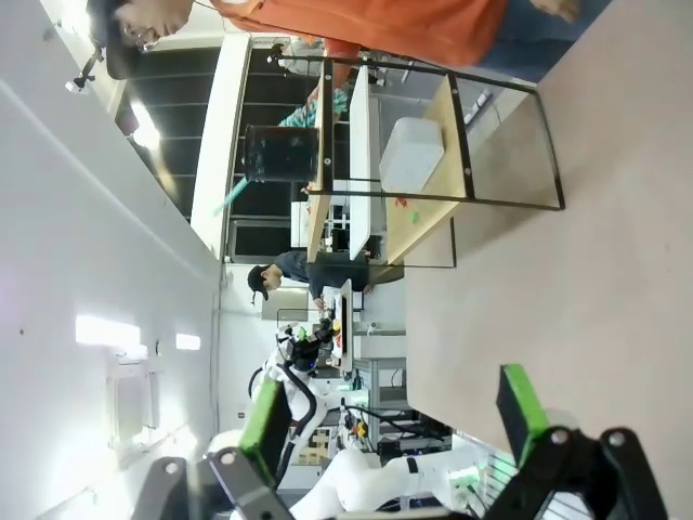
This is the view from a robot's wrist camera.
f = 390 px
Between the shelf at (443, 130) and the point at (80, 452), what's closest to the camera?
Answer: the shelf at (443, 130)
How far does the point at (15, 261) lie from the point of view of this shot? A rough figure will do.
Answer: approx. 167 cm
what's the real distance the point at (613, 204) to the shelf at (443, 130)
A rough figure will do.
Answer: approx. 26 cm
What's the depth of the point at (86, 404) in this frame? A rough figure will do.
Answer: approx. 235 cm
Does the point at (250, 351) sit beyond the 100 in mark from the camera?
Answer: yes
